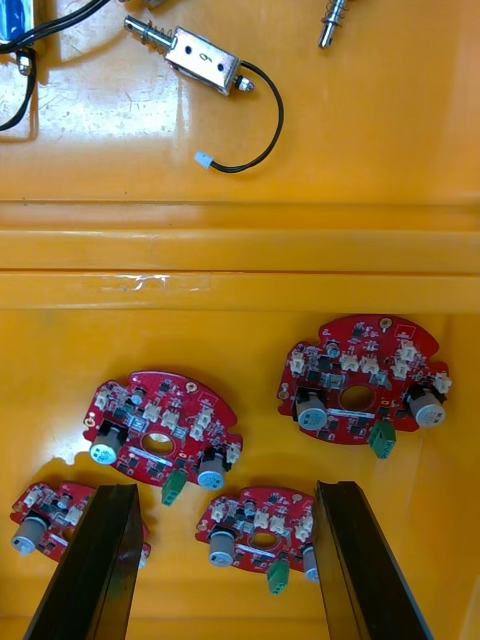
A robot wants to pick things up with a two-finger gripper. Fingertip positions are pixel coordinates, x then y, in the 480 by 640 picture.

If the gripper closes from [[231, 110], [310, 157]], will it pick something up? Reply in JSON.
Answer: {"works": true}

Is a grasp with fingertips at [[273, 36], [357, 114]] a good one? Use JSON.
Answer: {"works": false, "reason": "misses"}

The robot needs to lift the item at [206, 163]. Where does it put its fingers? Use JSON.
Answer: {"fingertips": [[243, 126], [293, 155]]}

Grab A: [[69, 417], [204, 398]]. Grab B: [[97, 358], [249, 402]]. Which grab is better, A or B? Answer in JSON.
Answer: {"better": "B", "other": "finger_hits_object"}

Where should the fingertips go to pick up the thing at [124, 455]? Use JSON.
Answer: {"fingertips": [[97, 361], [248, 406]]}

